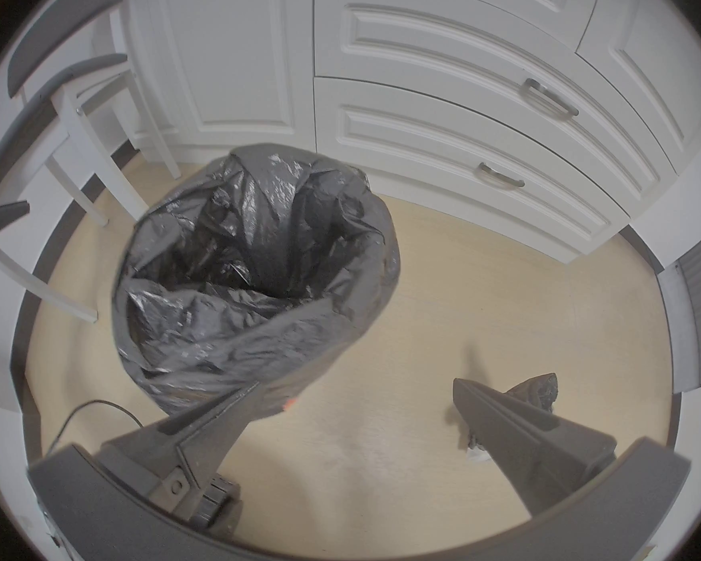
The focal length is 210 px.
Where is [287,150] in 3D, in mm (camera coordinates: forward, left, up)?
(178, 61, 127)

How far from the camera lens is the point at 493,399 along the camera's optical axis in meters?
0.063

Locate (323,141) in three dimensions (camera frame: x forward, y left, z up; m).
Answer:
(0.401, 0.059, 0.303)

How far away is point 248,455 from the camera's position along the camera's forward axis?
25.6cm

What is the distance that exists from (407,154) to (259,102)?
0.337 m

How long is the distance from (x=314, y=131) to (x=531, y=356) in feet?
2.233

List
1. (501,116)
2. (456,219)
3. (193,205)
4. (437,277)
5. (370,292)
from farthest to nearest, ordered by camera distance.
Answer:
1. (456,219)
2. (437,277)
3. (501,116)
4. (193,205)
5. (370,292)

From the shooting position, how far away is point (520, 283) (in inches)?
16.75

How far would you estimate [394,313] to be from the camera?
1.252 ft

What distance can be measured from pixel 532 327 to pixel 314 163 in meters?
0.545

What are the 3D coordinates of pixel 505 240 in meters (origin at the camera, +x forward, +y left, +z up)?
(0.478, -0.423, 0.110)

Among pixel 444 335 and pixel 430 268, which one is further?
pixel 430 268

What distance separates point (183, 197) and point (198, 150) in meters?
0.548

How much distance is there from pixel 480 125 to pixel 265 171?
1.207 ft

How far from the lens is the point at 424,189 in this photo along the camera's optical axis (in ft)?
1.473

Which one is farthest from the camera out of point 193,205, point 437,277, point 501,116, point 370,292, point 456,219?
point 456,219

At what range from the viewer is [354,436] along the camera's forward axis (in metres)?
0.285

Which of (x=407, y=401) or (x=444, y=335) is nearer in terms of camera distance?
(x=407, y=401)

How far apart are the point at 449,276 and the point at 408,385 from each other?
0.791ft

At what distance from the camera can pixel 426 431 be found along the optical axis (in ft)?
0.956

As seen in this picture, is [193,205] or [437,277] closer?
[193,205]

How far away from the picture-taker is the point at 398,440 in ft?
0.934

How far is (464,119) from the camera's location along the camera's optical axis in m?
0.277
